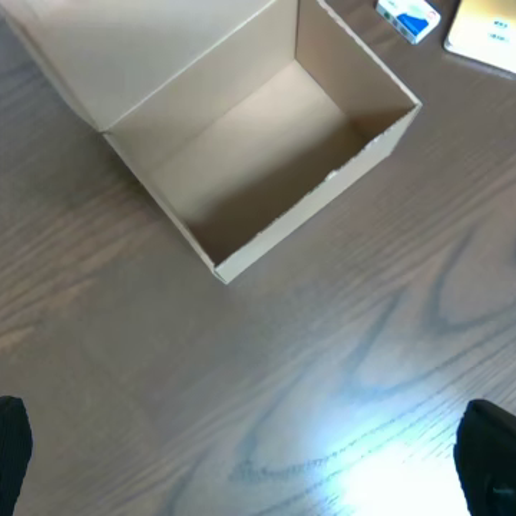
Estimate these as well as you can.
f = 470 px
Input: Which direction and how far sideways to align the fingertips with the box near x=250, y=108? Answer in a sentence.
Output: With respect to the gripper tips, the lateral displacement of the box near x=250, y=108 is 1.1 cm to the right.
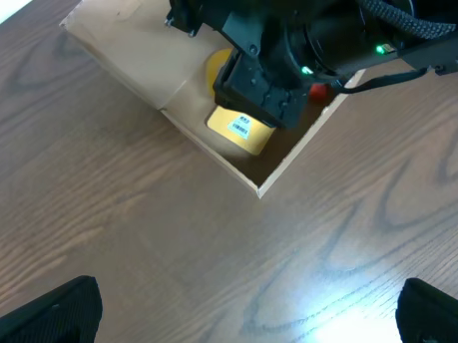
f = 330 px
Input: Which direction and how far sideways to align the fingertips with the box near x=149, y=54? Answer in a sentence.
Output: With respect to the gripper tips, the lateral displacement of the box near x=149, y=54 is 10.8 cm to the left.
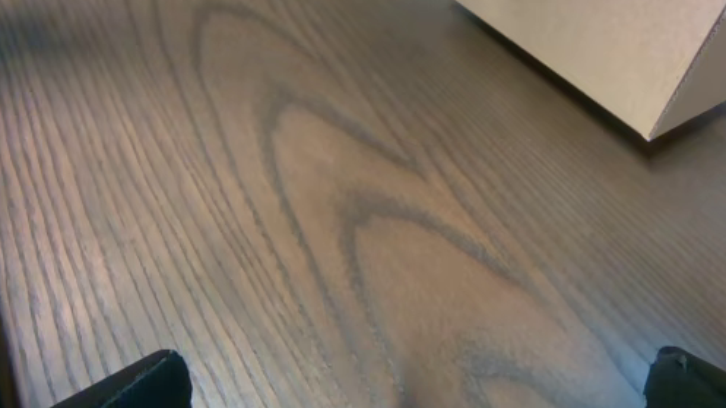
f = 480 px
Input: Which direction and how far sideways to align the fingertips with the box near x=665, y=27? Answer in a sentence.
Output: With respect to the gripper tips, the lateral displacement of the box near x=665, y=27 is 11.4 cm to the right.
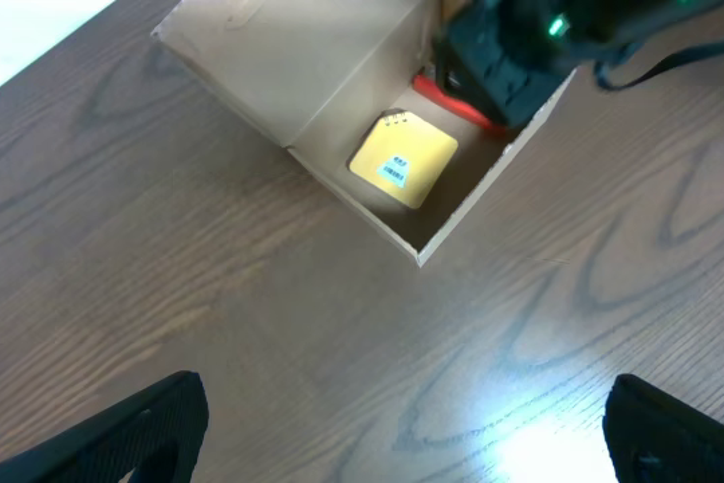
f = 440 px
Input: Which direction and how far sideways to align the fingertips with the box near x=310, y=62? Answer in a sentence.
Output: With respect to the gripper tips, the lateral displacement of the box near x=310, y=62 is 7.5 cm to the left.
